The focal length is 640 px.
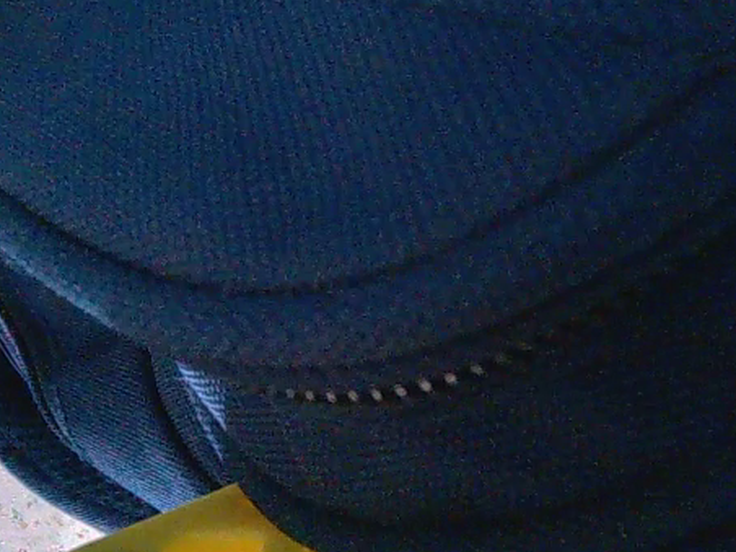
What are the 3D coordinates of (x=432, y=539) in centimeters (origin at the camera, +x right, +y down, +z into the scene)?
(0.6, 2.4, 5.8)

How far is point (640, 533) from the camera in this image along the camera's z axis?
5.1cm

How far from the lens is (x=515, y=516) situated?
56 millimetres

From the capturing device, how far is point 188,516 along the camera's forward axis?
0.241 ft

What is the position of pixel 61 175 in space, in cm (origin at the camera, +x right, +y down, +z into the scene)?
(-3.1, -1.0, 6.2)

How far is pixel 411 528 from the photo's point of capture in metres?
0.059

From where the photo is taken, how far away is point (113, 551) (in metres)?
0.066

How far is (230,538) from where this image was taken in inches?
2.80

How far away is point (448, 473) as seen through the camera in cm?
5.6

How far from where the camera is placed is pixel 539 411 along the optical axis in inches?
2.07

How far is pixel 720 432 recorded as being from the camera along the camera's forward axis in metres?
0.050

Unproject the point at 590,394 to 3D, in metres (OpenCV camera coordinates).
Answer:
(0.018, 0.010, 0.052)
